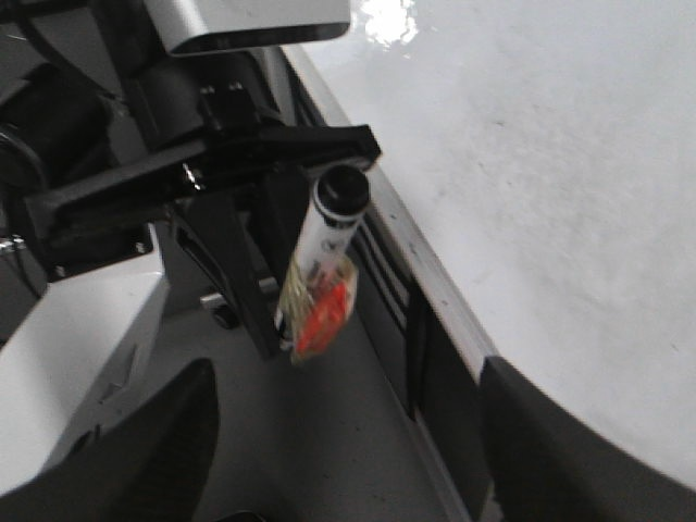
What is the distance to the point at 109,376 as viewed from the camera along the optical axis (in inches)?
17.34

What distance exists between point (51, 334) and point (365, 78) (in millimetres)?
333

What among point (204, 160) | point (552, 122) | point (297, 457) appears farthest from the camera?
point (297, 457)

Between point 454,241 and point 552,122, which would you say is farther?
point 454,241

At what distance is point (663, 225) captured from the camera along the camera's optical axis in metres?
0.24

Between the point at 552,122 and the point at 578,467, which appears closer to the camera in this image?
the point at 578,467

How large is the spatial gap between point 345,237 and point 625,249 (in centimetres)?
15.6

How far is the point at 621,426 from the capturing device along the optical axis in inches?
9.25

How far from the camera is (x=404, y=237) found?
35.2cm

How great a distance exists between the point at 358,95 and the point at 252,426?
1.01 metres

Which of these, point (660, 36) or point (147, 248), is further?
point (147, 248)

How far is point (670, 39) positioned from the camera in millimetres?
250

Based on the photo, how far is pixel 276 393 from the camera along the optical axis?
1.27 metres

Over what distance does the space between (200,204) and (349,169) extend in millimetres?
79

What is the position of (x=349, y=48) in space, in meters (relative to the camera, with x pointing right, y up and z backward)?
(-0.002, 0.175, -0.465)

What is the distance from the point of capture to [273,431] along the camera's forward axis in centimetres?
122.4

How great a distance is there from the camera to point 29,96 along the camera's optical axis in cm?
38.1

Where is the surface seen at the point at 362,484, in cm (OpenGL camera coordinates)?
(2.1, -46.9, -107.0)

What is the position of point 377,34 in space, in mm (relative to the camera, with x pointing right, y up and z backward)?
(21, 176, -437)

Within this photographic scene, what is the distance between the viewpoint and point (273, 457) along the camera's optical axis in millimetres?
1190

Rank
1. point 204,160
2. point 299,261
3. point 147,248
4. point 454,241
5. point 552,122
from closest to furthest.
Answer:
point 299,261, point 204,160, point 552,122, point 454,241, point 147,248

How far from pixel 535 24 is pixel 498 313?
171 millimetres

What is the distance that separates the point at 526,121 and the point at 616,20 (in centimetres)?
6.4
